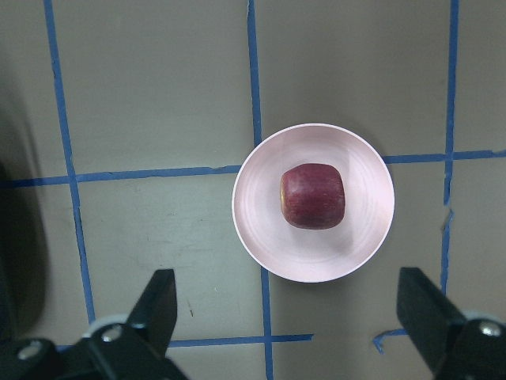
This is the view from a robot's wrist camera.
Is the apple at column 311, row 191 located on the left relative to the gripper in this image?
Nope.

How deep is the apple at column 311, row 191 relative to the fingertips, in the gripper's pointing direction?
9.3 inches.

